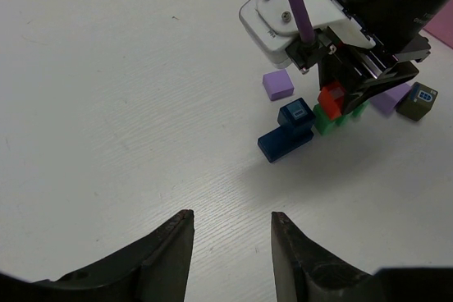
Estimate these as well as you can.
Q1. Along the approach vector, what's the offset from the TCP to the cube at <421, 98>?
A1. Ignoring sideways offset, the cube at <421, 98> is ahead of the fingertips along the gripper's pointing direction by 23.0 centimetres.

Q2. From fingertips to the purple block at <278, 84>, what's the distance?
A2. The purple block at <278, 84> sits 28.2 centimetres from the gripper's fingertips.

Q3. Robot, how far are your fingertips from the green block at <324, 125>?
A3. From the fingertips, the distance to the green block at <324, 125> comes to 25.5 centimetres.

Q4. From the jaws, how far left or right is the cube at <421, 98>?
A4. I need to move sideways to line up with the cube at <421, 98>, and the move is 21.2 centimetres right.

